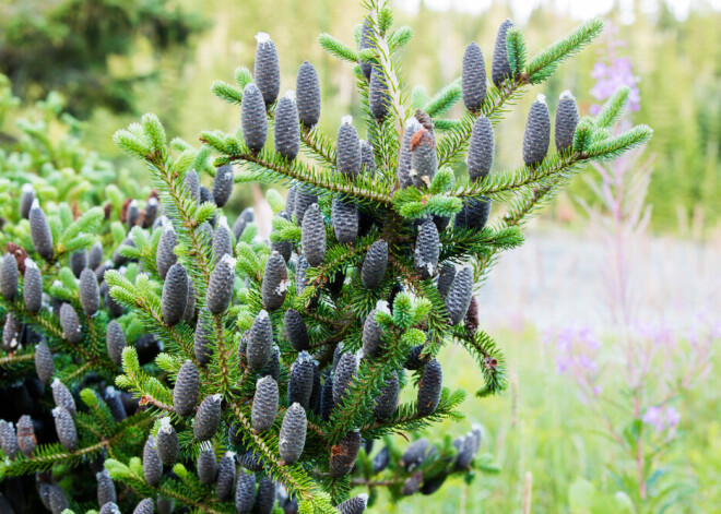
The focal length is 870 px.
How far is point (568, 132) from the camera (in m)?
0.792
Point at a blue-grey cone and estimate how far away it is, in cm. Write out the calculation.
Pixel: (536, 132)
Edges: (532, 165), (542, 95)
Apparent span = sqrt((542 - 532)**2 + (165 - 95)**2) = 71 px
True span ~ 6.5 cm
Depth = focal length * true span / apparent span = 870 * 6.5 / 71 = 79.6 cm
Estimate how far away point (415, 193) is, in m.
0.756
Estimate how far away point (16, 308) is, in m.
1.035
